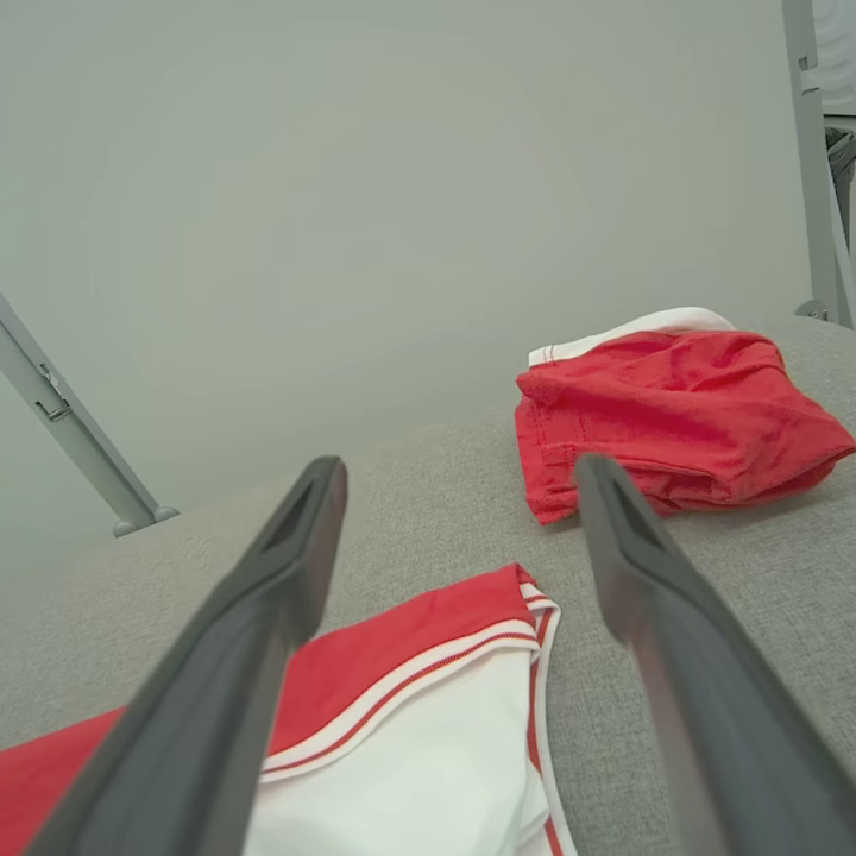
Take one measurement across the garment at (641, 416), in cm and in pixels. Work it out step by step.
Actual size ≈ 14.6 cm
Edge pixels: (516, 429), (809, 400)
Apparent size = √((809 - 516)² + (429 - 400)²) = 294 px
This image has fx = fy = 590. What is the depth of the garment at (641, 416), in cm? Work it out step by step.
Depth = focal length × actual size / apparent size = 590 × 14.6 / 294 = 29.3 cm
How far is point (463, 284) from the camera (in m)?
0.680
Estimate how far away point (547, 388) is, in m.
0.326
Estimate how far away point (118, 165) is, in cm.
63.8
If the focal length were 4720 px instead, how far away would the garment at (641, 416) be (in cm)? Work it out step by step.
Depth = focal length × actual size / apparent size = 4720 × 14.6 / 294 = 234.4 cm
